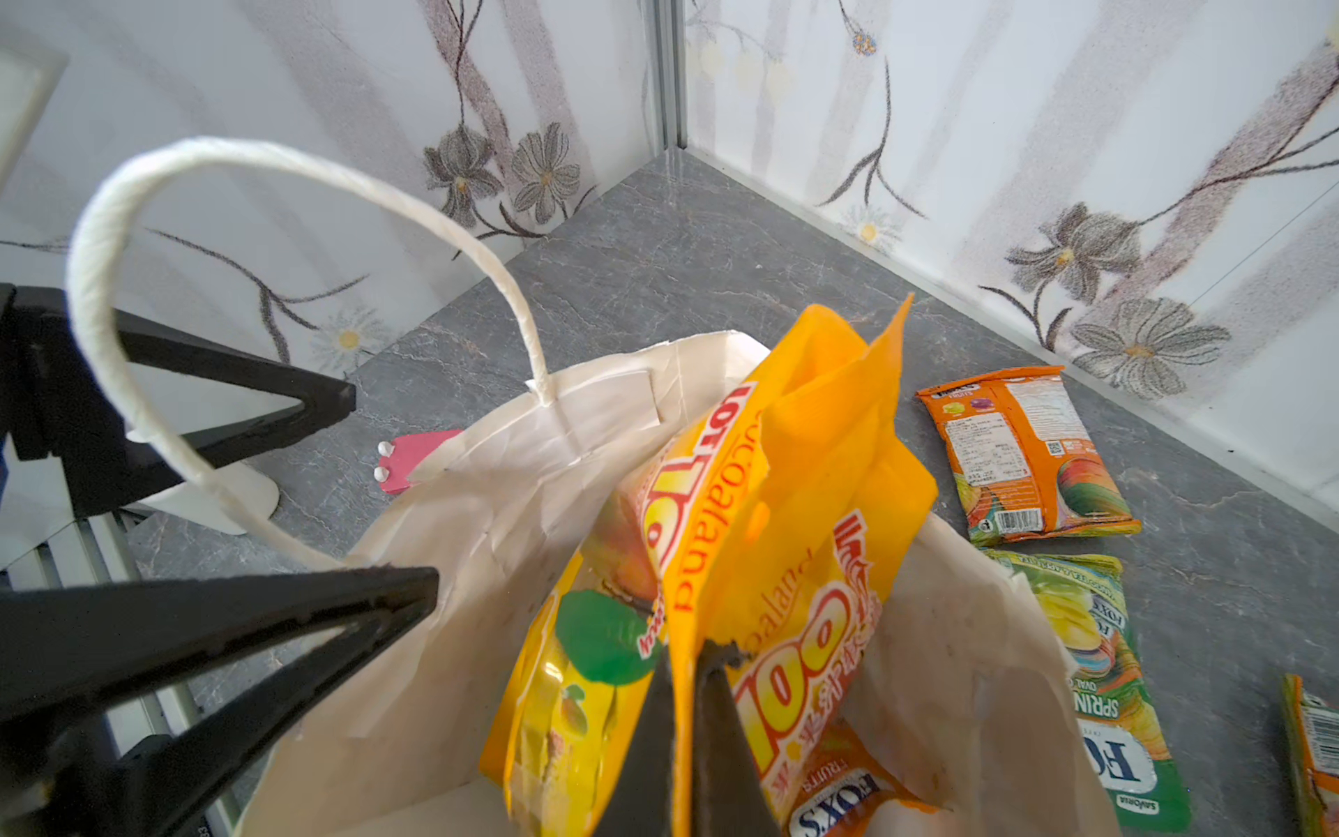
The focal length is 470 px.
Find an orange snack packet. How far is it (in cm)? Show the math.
Pixel: (1034, 480)
Edge pixels: (997, 371), (1057, 535)
Size in pixels = √((1057 − 997)² + (535 − 371)²) = 175 px
Real size ≈ 14.4 cm
Depth = focal length × real size ÷ size in pixels = 470 × 14.4 ÷ 175 = 38.7 cm
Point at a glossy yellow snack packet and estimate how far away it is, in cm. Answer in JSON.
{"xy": [769, 518], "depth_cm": 10.2}
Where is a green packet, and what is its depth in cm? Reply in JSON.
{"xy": [1076, 582], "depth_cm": 34.8}
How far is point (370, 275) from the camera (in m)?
0.497
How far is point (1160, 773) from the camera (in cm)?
29.9
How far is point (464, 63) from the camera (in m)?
0.454
